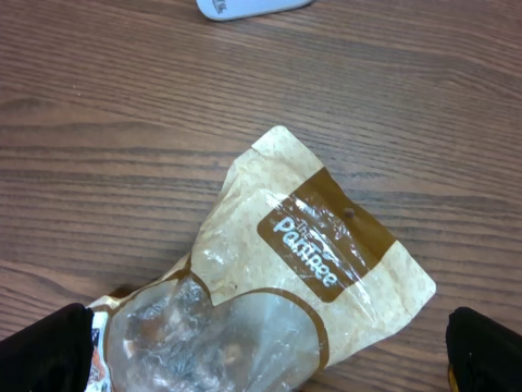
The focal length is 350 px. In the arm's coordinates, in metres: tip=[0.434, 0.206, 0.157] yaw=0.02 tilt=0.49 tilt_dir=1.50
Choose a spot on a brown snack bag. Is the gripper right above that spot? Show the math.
Brown snack bag: at (299, 284)
Going straight down, the gripper lands at: (269, 261)
Error right in the picture: about 0.020 m
Error up in the picture: about -0.015 m
Picture right, in the arm's axes = (cos(yaw), sin(yaw)) = (cos(0.02), sin(0.02)) = (1.000, 0.020)
Picture up, in the arm's axes = (-sin(yaw), cos(yaw)) = (-0.020, 1.000)
Move = error right * picture right + error up * picture up = 0.020 * (1.000, 0.020) + (-0.015) * (-0.020, 1.000) = (0.020, -0.015) m
Goal = tip + move = (0.434, 0.206) + (0.020, -0.015) = (0.454, 0.191) m
Distance to move = sqrt(0.020^2 + (-0.015)^2) = 0.025 m
Lined up (within 0.02 m)? 0.025 >= 0.02, so no
